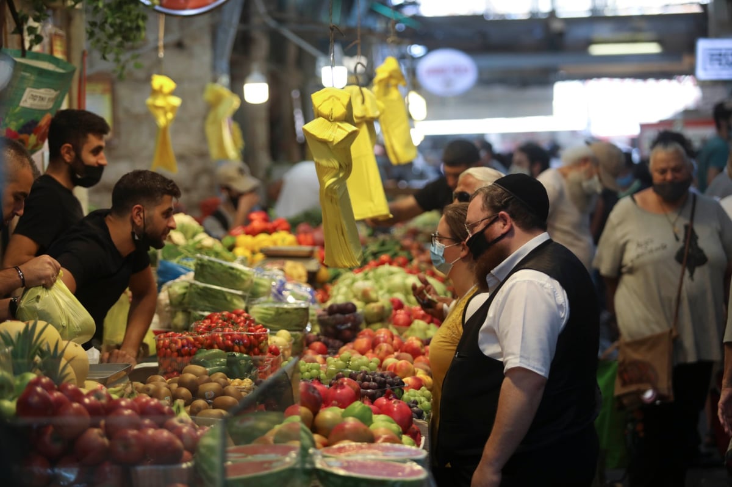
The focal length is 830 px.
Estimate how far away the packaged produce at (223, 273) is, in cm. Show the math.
Opposite edges: (194, 267), (252, 281)
True size ≈ 37.3 cm
Size in pixels = √((252 - 194)² + (281 - 267)²) = 60 px
Distance = focal length × true size / size in pixels = 830 × 37.3 / 60 = 516.0 cm
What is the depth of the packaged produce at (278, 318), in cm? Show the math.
Opposite edges: (248, 312), (309, 312)
True size ≈ 36.3 cm
Size in pixels = 309 - 248 = 61 px
Distance = focal length × true size / size in pixels = 830 × 36.3 / 61 = 493.9 cm
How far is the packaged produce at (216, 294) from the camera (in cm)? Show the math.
Opposite edges: (186, 293), (245, 307)
True size ≈ 37.1 cm
Size in pixels = √((245 - 186)² + (307 - 293)²) = 61 px
Distance = focal length × true size / size in pixels = 830 × 37.1 / 61 = 504.8 cm
